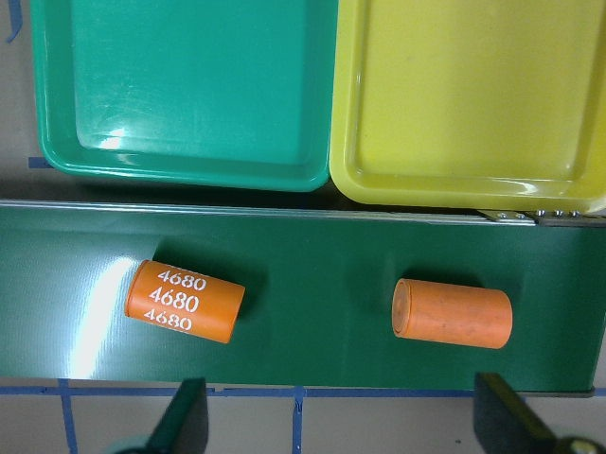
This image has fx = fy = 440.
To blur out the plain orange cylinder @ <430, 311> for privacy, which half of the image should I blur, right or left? right
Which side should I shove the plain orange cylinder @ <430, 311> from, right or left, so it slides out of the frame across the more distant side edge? right
